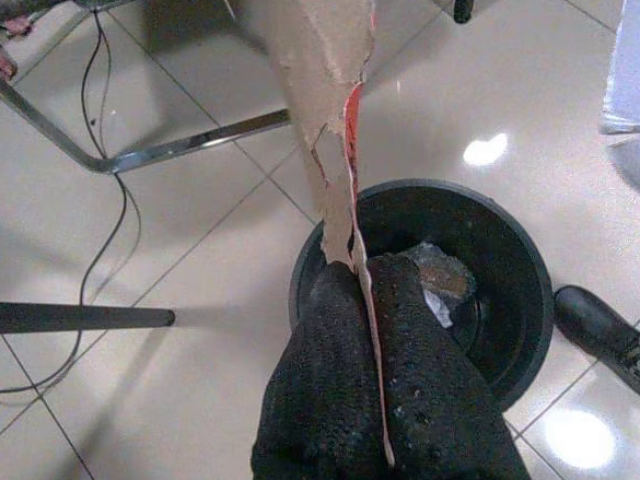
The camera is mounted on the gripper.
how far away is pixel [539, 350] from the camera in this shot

Roughly 39.7cm from the viewpoint.

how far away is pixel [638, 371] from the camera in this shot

Roughly 54.0cm from the viewpoint.

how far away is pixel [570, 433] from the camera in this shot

Roughly 58.3cm from the viewpoint.

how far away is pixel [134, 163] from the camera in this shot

Roughly 78.5cm from the viewpoint.

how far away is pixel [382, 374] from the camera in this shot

Roughly 6.5cm from the viewpoint.

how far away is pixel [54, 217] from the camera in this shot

Roughly 80.6cm from the viewpoint.

